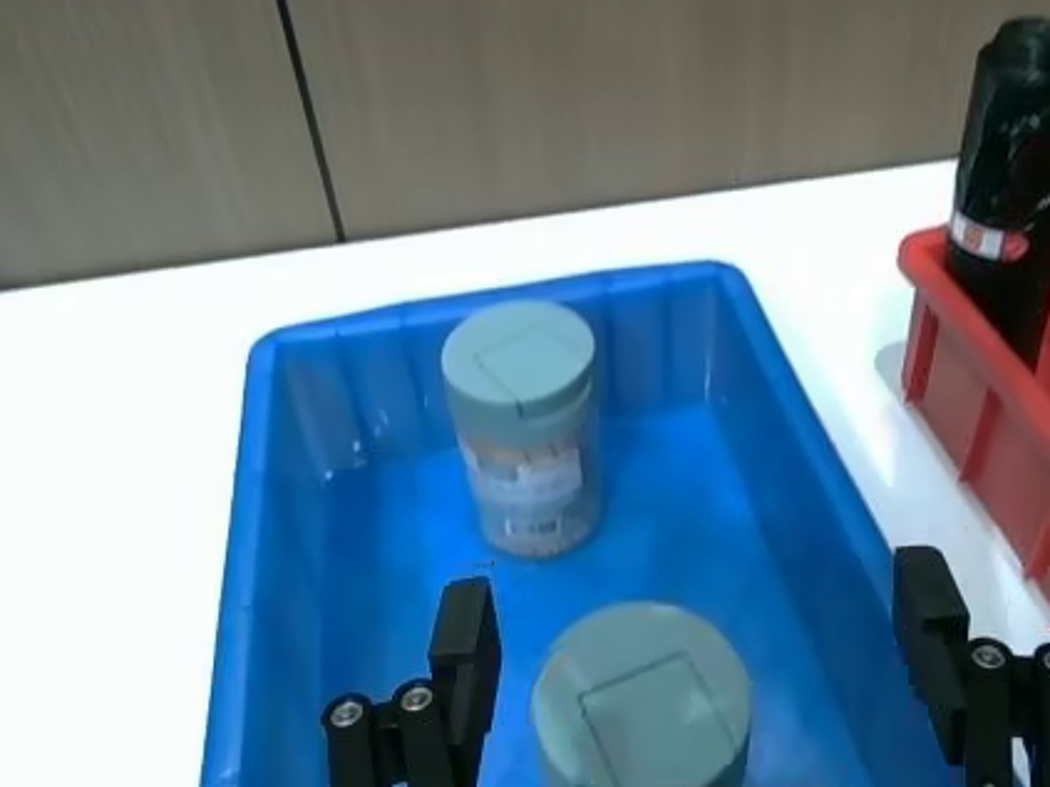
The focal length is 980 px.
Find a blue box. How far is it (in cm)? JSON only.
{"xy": [735, 522], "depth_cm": 34.8}
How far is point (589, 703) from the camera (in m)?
0.210
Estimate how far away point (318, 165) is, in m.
0.476
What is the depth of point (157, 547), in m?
0.347
